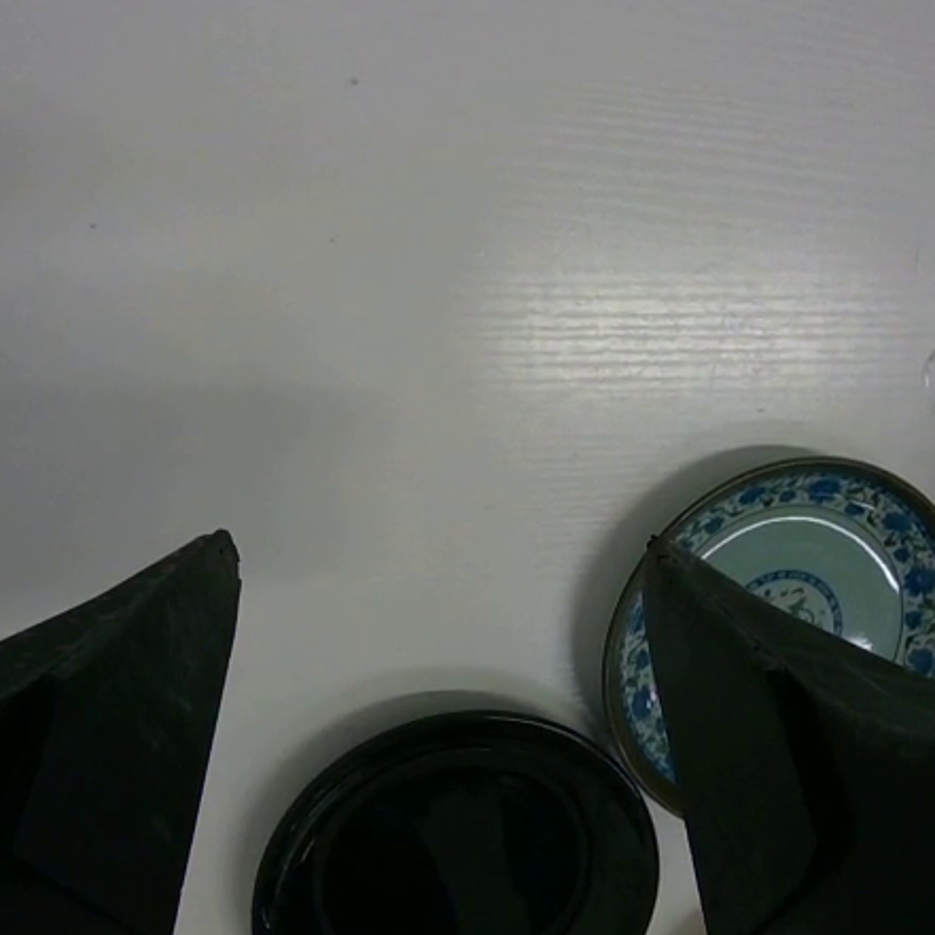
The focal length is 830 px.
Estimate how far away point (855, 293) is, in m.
0.30
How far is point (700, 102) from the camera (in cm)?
27.5
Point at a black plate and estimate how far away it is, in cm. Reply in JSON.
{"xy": [454, 847], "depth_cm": 30.1}
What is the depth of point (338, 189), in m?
0.26
